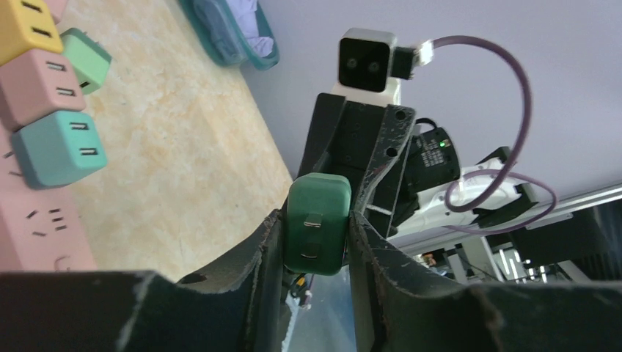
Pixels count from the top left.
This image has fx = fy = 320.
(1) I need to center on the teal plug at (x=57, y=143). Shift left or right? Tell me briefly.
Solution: From what I can see, left.
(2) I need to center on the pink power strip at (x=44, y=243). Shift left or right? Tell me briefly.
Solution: From what I can see, left.
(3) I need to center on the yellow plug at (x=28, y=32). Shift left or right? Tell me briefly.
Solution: From what I can see, left.
